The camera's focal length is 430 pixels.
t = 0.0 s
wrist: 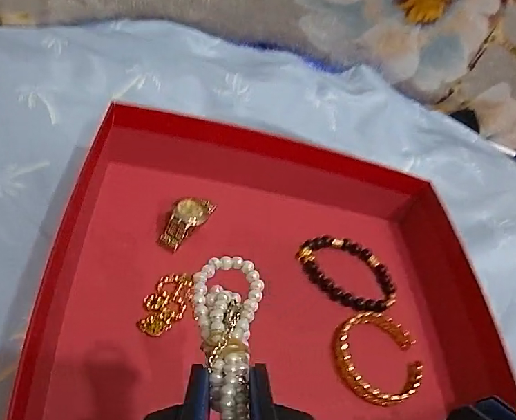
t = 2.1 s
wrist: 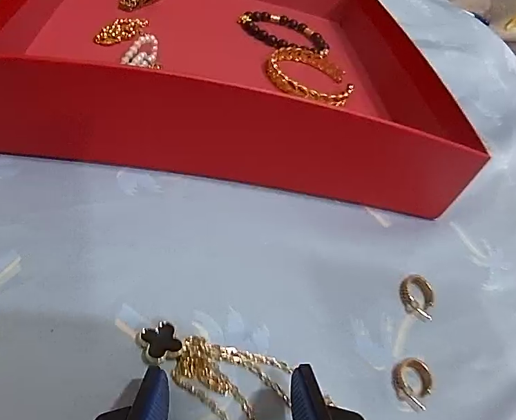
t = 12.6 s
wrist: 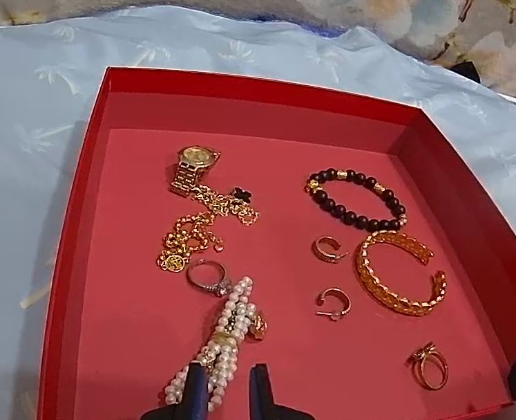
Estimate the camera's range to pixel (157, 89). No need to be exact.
Around 29 cm.
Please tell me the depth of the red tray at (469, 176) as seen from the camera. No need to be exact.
Around 27 cm.
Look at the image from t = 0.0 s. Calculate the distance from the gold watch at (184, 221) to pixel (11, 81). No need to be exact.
Around 21 cm.
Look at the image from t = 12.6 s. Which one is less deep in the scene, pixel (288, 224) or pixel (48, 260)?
Pixel (48, 260).
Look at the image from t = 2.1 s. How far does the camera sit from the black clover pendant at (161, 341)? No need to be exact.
Around 13 cm.
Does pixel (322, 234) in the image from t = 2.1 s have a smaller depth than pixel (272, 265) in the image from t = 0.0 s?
Yes.
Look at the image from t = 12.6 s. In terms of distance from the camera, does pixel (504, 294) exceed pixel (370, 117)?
No.
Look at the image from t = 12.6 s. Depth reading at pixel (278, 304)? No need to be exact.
Around 21 cm.
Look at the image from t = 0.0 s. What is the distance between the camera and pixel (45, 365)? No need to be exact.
Around 15 cm.
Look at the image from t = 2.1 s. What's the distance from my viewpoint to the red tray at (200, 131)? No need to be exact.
Around 16 cm.
